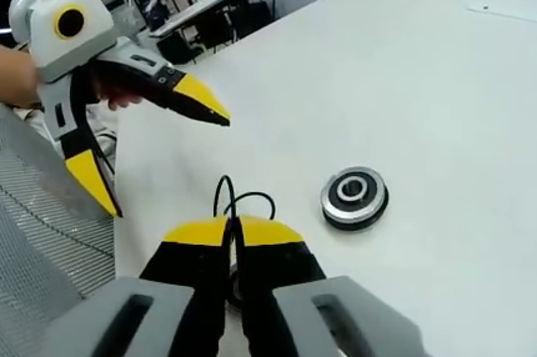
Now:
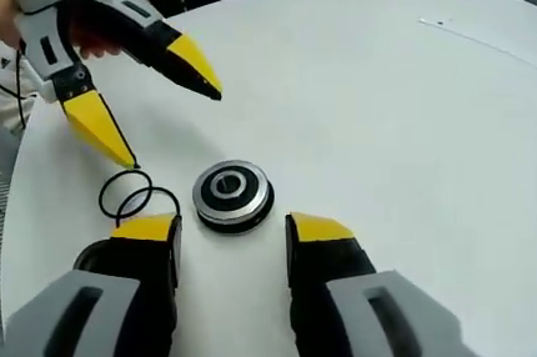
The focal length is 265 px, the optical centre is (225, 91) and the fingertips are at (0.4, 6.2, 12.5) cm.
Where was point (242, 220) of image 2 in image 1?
[363, 219]
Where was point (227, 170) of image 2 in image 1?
[351, 176]
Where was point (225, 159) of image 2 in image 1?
[336, 168]
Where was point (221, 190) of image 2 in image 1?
[346, 193]
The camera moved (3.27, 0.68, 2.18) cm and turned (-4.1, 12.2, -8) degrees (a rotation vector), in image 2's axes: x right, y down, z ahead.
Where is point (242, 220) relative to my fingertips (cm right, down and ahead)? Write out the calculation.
Match in image 1: (363, 219)
Lens distortion: too large to triangulate
Depth ≈ 11.8 cm
Right of the camera ≈ 0.8 cm
Down from the camera ≈ 6.3 cm
From the fingertips = (right, down, depth) - fingertips = (0.8, 6.3, 11.8) - (0.4, 6.2, 12.5) = (0.4, 0.1, -0.7) cm
Would closing now pinch that exact spot? yes
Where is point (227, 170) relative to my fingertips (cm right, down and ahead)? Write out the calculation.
Match in image 1: (351, 176)
Lens distortion: too large to triangulate
Depth ≈ 14.3 cm
Right of the camera = (x - centre x) * depth / focal length = (227 - 225) * 14.3 / 265 = 0.1 cm
Down from the camera = (y - centre y) * depth / focal length = (170 - 91) * 14.3 / 265 = 4.3 cm
From the fingertips = (right, down, depth) - fingertips = (0.1, 4.3, 14.3) - (0.4, 6.2, 12.5) = (-0.3, -1.9, 1.8) cm
Would closing now pinch that exact spot? no
